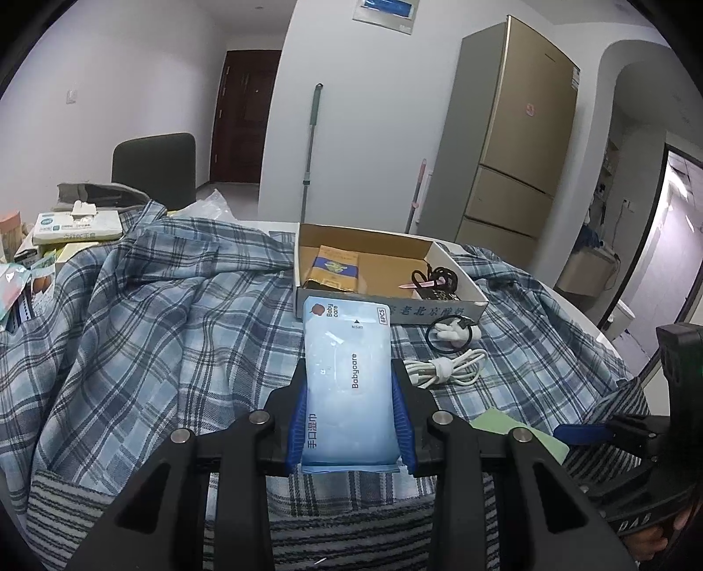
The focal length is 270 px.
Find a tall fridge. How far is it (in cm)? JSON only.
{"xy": [501, 155], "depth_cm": 92.0}
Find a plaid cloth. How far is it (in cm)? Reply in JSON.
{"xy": [172, 326], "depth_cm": 21.0}
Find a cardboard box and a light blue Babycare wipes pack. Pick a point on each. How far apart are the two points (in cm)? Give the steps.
Cardboard box: at (389, 258), depth ~ 45.4 cm
Light blue Babycare wipes pack: at (350, 427), depth ~ 9.3 cm
Difference across the image ~ 13.1 cm
Depth difference = 45.4 - 9.3 = 36.1 cm
Straight-line distance = sqrt(difference across the image**2 + depth difference**2) = sqrt(13.1**2 + 36.1**2) = 38.4 cm
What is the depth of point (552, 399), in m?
0.239
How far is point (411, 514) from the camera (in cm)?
11.1
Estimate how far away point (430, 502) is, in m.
0.123
